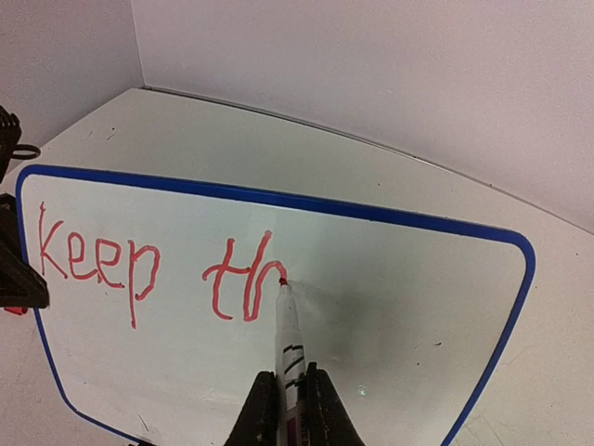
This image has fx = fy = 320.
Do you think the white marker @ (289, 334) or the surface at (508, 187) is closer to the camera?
The white marker @ (289, 334).
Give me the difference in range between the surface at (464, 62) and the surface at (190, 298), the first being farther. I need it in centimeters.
About 24.0 centimetres.
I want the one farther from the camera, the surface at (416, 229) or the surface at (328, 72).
The surface at (328, 72).
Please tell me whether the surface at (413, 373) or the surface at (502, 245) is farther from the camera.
The surface at (413, 373).
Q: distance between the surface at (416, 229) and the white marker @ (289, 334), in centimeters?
About 6.8 centimetres.
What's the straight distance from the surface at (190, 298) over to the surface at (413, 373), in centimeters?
About 12.2 centimetres.
